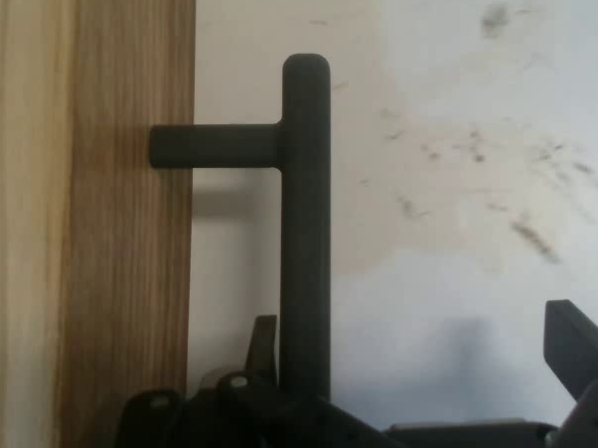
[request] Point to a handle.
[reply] (306,217)
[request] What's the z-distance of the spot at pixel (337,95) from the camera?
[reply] 25 cm
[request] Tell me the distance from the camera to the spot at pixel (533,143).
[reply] 24 cm
